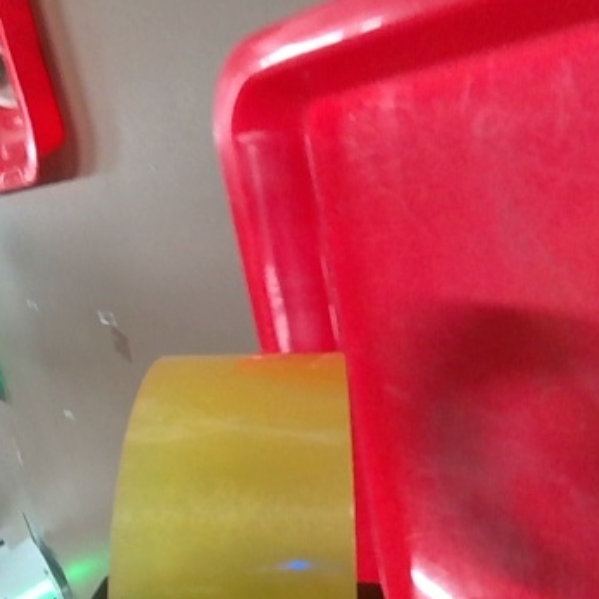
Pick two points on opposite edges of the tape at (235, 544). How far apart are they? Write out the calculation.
Real span ≈ 4.7 cm
Edges: (111, 569), (354, 569)
Span in the image = 354 − 111 = 243 px
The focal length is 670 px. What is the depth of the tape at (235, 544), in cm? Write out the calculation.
Distance from the camera = focal length × real span / span in the image = 670 × 4.7 / 243 = 13.0 cm
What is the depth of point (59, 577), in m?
1.181
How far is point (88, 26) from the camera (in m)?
0.393
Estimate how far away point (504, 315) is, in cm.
22.7
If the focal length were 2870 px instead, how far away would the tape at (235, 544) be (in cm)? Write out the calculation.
Distance from the camera = focal length × real span / span in the image = 2870 × 4.7 / 243 = 55.5 cm
